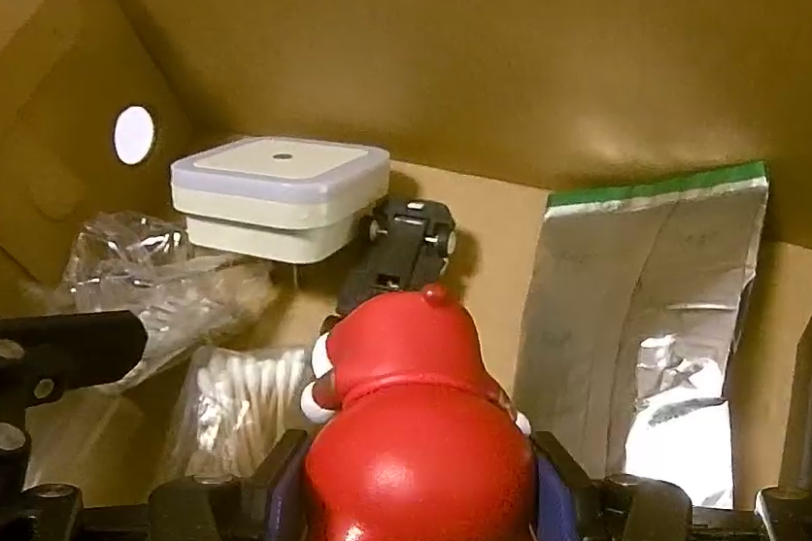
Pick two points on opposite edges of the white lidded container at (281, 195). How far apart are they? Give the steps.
Actual size ~ 6.9 cm
Opposite edges: (170, 188), (371, 208)
Size in the image = sqrt((371 - 170)**2 + (208 - 188)**2) = 202 px
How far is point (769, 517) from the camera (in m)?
0.081
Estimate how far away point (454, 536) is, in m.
0.108
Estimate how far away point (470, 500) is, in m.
0.110
